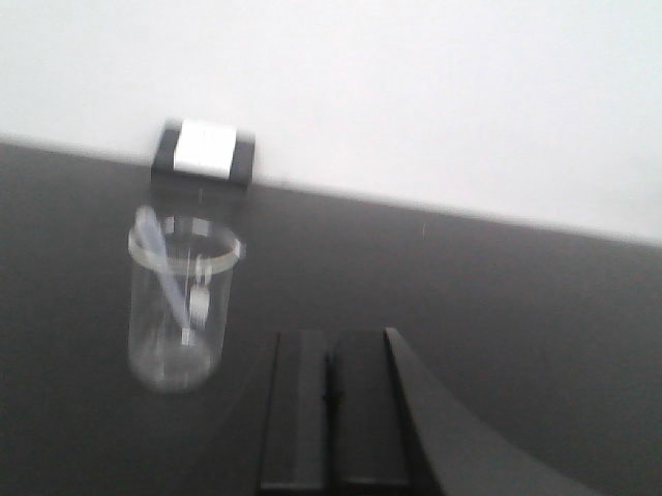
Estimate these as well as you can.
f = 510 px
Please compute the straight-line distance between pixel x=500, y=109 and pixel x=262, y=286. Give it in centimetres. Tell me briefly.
Taking depth into account, pixel x=500, y=109 and pixel x=262, y=286 are 55.7 cm apart.

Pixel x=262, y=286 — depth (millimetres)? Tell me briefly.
Along the camera's viewing axis, pixel x=262, y=286 is 526 mm out.

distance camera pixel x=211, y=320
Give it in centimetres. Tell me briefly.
The z-distance from the camera to pixel x=211, y=320 is 36.7 cm.

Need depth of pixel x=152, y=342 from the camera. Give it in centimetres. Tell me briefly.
The distance from the camera to pixel x=152, y=342 is 35.5 cm.

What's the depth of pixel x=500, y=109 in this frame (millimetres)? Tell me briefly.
Relative to the camera, pixel x=500, y=109 sits at a depth of 863 mm.

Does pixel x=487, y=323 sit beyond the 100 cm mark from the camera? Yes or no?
No

